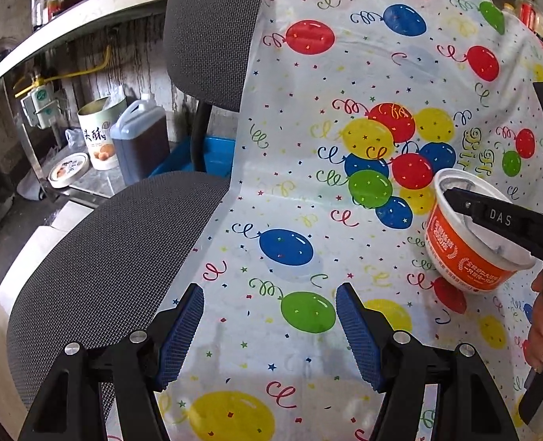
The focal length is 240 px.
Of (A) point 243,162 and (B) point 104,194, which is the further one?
(B) point 104,194

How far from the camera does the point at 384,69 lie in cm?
18.8

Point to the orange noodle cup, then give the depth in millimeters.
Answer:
[464,251], 159 millimeters

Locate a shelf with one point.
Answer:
[68,28]

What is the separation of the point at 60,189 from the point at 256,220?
3.406 feet

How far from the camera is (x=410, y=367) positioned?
56 millimetres

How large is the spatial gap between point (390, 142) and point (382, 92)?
5.4 cm

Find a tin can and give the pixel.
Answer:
(99, 134)

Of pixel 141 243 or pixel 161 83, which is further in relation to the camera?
pixel 161 83

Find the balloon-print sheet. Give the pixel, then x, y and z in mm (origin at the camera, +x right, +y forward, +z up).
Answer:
(345, 76), at (74, 204, 143)

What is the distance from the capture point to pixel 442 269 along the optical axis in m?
0.189

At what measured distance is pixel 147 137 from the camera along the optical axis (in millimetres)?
660

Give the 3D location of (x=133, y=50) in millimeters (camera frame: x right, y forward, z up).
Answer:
(-532, 664, 670)

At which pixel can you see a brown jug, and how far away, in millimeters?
[141,141], 636 millimeters

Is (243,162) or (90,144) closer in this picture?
(243,162)

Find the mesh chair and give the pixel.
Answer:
(108,258)

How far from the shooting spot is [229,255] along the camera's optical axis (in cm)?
21.4

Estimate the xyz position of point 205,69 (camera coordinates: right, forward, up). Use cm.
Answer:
(-7.3, 22.8, 17.0)

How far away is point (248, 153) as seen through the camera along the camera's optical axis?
10.36 inches

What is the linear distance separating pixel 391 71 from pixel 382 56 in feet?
0.057

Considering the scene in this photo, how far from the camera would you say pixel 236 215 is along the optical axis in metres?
0.251

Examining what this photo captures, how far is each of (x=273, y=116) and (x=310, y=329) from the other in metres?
0.205

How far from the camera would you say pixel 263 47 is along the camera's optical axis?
19.9cm
